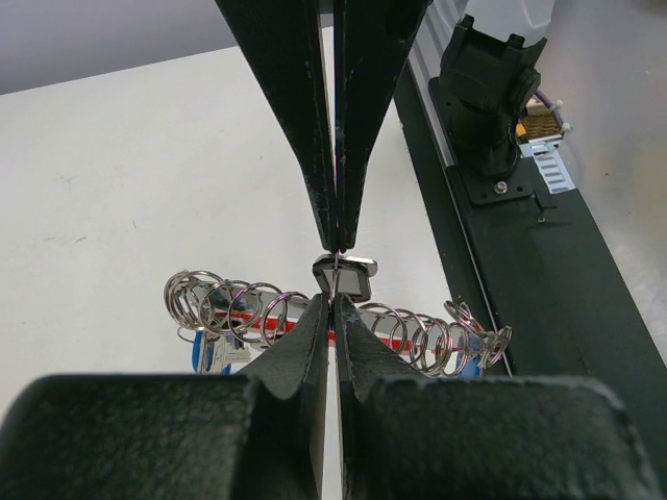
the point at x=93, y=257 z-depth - 48.2 cm.
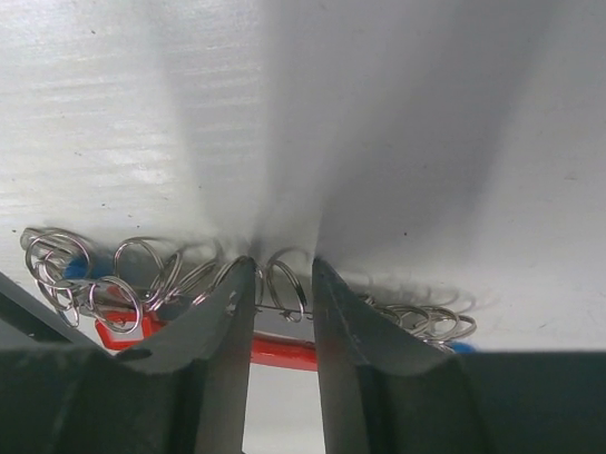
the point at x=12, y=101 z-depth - 10.3 cm.
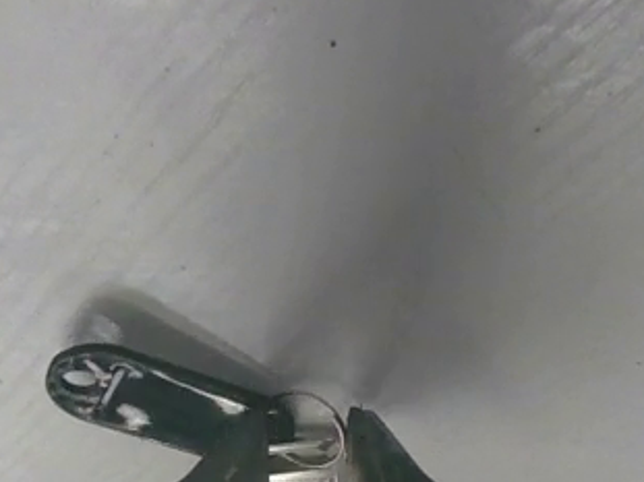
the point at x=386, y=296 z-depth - 13.8 cm.
